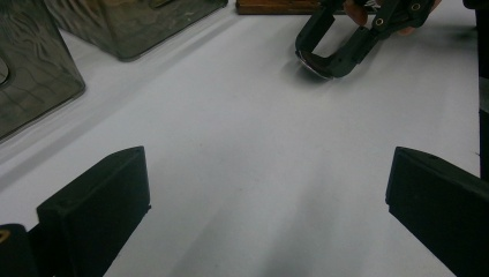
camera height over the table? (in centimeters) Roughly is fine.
13
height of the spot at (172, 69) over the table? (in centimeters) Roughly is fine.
0
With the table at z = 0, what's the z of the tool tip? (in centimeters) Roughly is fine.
4
